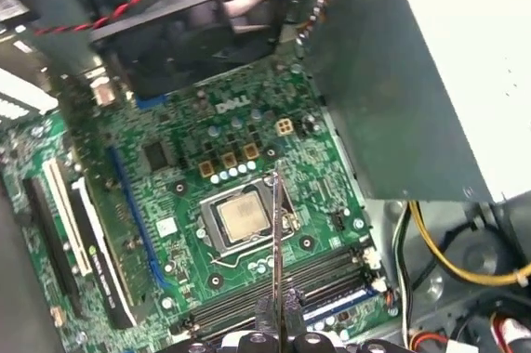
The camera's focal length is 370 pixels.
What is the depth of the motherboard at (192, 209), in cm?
28.0
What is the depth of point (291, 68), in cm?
29.5
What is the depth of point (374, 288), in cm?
26.9
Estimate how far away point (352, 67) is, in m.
0.230
